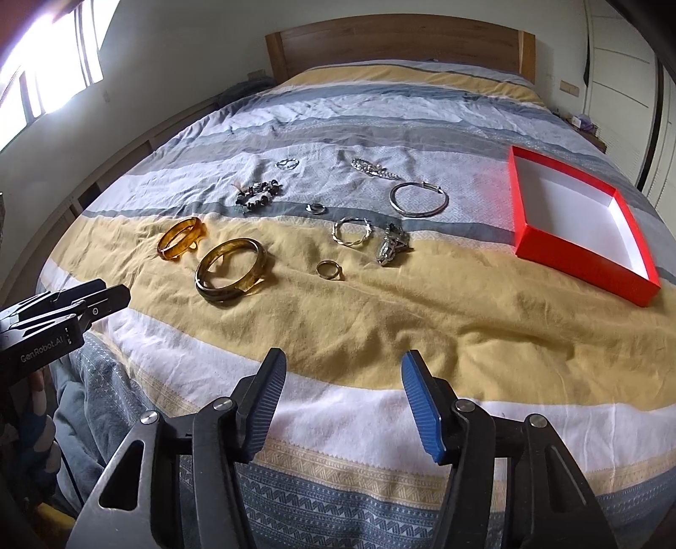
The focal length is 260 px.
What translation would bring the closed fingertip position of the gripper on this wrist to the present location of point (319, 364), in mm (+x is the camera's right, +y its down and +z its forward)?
(-18, 16, 44)

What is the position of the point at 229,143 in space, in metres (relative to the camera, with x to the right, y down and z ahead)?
(-0.303, -0.380, 0.563)

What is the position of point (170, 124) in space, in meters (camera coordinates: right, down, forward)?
(-1.172, -1.099, 1.197)

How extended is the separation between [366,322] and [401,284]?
0.046 m

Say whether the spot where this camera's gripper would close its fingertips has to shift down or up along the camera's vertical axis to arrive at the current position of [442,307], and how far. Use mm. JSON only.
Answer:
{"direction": "up", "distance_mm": 22}

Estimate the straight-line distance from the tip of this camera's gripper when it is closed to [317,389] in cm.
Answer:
5.2

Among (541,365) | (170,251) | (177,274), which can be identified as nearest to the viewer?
(541,365)

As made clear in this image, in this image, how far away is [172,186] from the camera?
0.437m

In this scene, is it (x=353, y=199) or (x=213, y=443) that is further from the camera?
(x=353, y=199)

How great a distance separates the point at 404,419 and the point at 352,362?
5.4 centimetres

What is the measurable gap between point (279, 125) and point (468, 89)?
1.001m

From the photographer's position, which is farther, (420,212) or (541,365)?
(420,212)

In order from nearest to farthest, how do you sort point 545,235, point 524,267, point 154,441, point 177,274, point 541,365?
point 154,441
point 541,365
point 545,235
point 524,267
point 177,274

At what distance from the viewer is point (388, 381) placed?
0.164 metres

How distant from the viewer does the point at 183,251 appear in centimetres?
27.6

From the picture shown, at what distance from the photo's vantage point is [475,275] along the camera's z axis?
201 millimetres

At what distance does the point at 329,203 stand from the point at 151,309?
0.234m

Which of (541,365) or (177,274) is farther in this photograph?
(177,274)

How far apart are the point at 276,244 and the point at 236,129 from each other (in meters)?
0.686

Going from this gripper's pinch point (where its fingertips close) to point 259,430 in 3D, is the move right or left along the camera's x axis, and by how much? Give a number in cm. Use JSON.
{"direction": "left", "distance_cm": 2.8}

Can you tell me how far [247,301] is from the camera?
0.675ft

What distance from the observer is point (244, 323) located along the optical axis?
0.633ft

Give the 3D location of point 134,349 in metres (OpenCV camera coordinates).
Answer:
(-0.203, 0.060, 0.186)

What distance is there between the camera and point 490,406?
135mm

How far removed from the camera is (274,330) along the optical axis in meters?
0.187

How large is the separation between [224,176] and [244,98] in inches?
45.03

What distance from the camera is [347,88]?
909 millimetres
